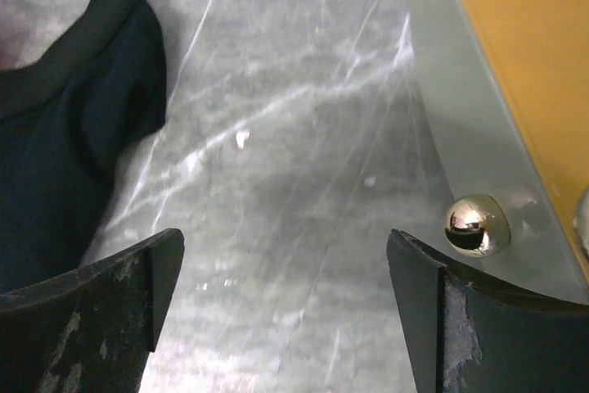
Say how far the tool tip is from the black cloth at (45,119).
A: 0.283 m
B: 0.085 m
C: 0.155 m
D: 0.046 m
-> C: 0.155 m
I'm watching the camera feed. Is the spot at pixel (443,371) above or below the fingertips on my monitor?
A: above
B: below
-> B: below
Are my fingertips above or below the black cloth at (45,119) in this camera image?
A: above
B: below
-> B: below
